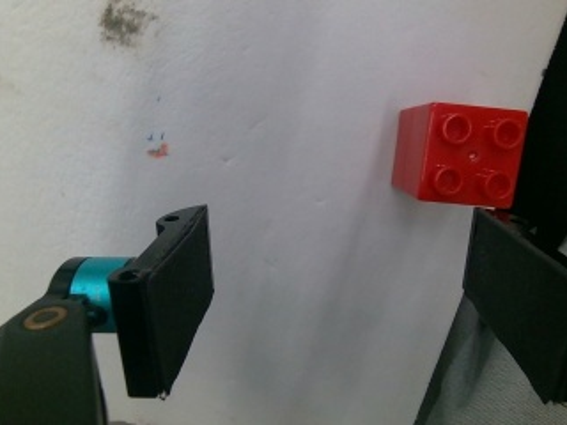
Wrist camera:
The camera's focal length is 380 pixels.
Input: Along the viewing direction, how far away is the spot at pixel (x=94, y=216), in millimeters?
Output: I'd say 172 mm.
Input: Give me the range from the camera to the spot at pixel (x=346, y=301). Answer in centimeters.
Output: 17.0 cm from the camera.
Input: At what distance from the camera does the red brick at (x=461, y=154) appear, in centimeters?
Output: Roughly 11.8 cm.
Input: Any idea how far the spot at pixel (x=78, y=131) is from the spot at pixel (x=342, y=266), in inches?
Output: Roughly 5.0 in in a straight line.
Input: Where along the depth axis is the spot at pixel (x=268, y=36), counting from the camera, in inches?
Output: Around 6.1 in.
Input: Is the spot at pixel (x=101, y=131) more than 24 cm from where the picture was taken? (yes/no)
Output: no
